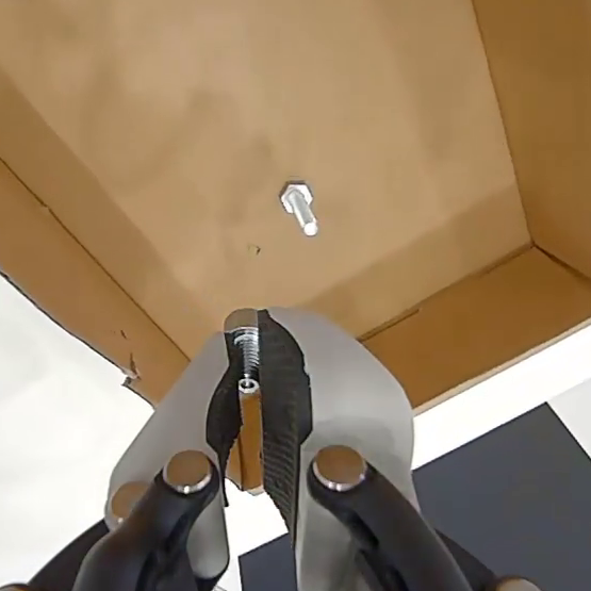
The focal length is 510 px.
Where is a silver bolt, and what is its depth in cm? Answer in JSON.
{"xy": [295, 198], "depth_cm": 24.2}
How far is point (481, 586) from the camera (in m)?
0.075
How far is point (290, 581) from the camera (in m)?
1.042
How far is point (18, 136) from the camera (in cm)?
21.0
